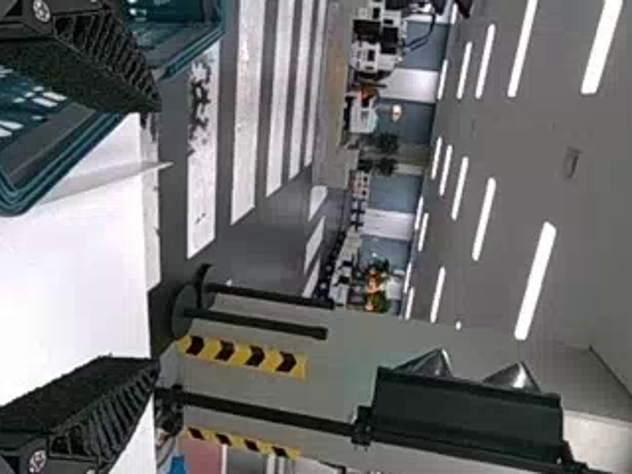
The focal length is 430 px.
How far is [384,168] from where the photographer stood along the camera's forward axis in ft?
46.20

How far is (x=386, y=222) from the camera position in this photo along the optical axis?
15.11m

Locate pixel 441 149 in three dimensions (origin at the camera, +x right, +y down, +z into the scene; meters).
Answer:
(3.457, -2.429, 11.748)

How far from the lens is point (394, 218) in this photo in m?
15.01

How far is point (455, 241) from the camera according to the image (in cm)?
812.4

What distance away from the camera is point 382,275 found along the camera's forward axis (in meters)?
11.21

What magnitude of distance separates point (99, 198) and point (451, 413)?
157.2cm

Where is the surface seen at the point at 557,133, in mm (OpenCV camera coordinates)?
(2328, -1000, 4066)

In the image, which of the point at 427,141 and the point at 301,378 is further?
the point at 427,141

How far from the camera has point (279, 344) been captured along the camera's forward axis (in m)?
2.64

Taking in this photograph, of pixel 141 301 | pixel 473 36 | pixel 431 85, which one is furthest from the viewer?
pixel 431 85

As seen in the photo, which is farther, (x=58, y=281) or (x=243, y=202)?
(x=243, y=202)

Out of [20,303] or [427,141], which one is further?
[427,141]

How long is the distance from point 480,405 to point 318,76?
17.247ft

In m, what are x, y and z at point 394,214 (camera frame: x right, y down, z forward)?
(2.732, -0.800, 14.983)

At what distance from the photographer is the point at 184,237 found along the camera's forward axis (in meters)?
2.49

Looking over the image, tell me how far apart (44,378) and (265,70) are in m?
3.42

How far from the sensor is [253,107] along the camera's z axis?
3364 millimetres

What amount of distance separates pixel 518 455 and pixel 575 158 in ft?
9.49

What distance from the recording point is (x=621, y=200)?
9.400ft

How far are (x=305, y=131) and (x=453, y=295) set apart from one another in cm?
400.6

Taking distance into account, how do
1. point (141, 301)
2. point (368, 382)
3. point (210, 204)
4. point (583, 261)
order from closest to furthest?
point (141, 301) → point (368, 382) → point (210, 204) → point (583, 261)

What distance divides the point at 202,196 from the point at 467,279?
5.28m
